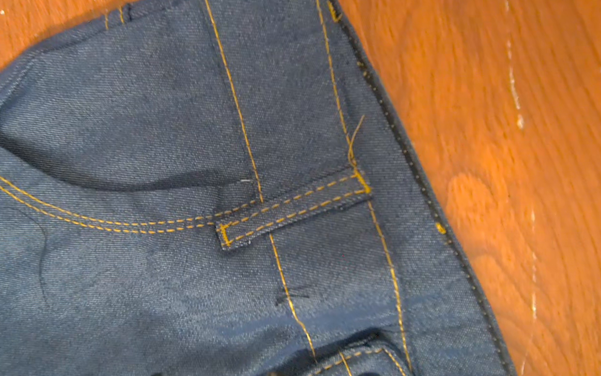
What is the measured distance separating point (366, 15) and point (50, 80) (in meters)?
0.137

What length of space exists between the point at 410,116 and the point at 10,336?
0.209 m

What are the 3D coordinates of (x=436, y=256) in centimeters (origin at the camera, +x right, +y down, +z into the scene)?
(5.2, 2.6, 14.7)

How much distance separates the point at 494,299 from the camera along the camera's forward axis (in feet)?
0.521

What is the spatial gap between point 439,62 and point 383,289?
0.086m

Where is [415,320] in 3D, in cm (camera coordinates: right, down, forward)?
(4.5, 5.1, 14.5)

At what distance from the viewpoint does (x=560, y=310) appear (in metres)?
0.162

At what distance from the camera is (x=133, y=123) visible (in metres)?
0.133

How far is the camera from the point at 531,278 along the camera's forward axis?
0.522ft

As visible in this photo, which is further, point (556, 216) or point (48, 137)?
point (556, 216)

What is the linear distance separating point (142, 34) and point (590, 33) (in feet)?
0.554

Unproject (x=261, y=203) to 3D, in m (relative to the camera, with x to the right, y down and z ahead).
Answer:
(-0.018, 0.006, 0.140)

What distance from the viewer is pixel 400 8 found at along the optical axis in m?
0.142

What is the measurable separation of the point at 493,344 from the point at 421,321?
29 millimetres

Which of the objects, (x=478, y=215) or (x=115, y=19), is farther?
(x=478, y=215)

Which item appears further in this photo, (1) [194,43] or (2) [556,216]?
(2) [556,216]

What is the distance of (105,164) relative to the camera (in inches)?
5.26

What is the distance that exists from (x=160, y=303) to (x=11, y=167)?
94 millimetres

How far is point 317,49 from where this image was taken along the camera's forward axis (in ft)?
0.452

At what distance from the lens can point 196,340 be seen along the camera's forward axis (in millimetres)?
134

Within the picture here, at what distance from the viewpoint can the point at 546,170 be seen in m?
0.154
